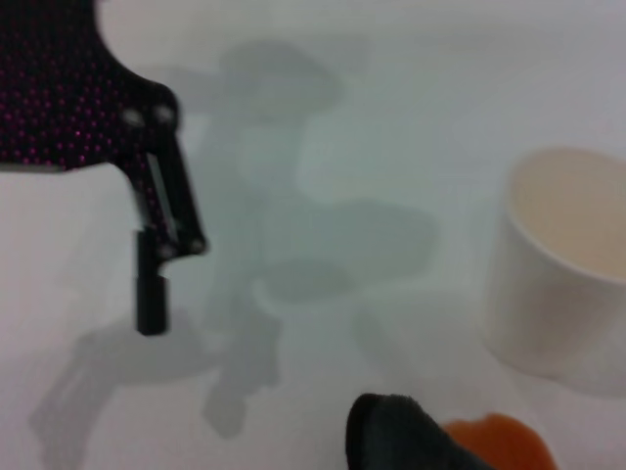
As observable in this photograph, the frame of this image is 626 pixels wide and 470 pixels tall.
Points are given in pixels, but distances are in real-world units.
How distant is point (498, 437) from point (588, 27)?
41.7 cm

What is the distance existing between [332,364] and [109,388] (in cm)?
10.3

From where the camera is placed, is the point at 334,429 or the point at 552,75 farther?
the point at 552,75

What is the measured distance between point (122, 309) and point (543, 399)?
0.211 m

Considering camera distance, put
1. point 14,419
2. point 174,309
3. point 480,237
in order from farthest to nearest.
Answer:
1. point 480,237
2. point 174,309
3. point 14,419

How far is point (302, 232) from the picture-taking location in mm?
344

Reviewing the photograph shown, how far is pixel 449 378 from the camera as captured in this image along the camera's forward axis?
28.8 cm

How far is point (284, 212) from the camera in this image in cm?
35.3

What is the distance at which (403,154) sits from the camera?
15.67 inches

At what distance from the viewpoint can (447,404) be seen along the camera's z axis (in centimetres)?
27.9

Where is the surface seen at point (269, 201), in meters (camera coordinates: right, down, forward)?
(-0.031, -0.021, 0.359)

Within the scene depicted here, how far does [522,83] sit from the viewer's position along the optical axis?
0.467 m

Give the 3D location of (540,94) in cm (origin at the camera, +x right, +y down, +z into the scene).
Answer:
(16.9, -10.9, 45.8)

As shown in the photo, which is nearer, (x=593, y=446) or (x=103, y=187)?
(x=593, y=446)

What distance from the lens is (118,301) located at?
304 millimetres

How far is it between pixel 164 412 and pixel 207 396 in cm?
2.0

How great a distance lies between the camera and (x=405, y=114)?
42.9cm
